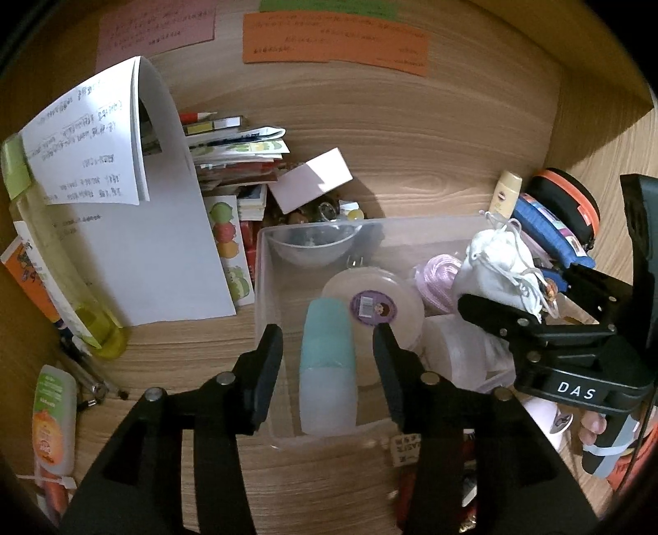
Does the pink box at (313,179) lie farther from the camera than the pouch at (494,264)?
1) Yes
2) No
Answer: 1
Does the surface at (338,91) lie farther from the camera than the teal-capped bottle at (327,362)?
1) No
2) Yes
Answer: 2
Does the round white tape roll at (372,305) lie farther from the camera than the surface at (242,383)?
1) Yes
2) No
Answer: 1
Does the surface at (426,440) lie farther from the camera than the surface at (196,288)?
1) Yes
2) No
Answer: 2
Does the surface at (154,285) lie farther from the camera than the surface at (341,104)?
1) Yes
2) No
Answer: 2
